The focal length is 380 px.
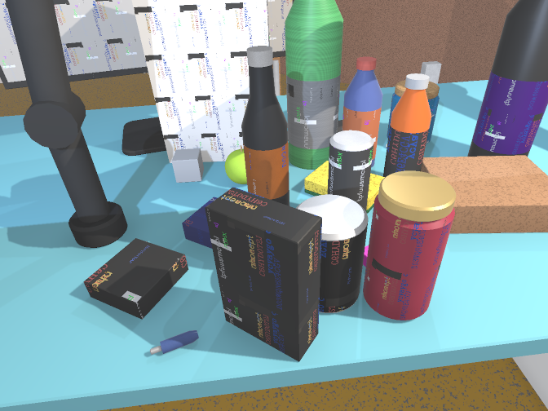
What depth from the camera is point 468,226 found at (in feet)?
1.625

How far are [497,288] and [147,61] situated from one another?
58.7cm

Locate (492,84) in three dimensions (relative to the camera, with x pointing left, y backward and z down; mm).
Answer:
(-334, -572, -186)

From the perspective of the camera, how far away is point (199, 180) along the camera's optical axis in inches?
25.43

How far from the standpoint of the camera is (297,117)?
2.029ft

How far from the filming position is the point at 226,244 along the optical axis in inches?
12.94

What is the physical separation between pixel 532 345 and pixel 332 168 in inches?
11.00

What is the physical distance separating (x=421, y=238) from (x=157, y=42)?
49.2cm

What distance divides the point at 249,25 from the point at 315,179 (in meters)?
0.253

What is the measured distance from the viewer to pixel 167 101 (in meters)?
0.639

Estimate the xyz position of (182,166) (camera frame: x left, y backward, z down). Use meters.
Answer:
(0.153, -0.629, -0.065)

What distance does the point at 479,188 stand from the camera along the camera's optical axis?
50.8cm

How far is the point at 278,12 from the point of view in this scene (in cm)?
74.6

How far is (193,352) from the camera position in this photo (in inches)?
14.77

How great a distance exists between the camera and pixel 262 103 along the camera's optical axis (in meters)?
0.455

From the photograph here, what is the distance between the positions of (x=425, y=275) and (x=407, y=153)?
245mm

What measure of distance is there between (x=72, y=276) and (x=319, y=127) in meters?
0.417

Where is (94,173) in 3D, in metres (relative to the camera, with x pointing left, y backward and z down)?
(0.229, -0.482, -0.041)
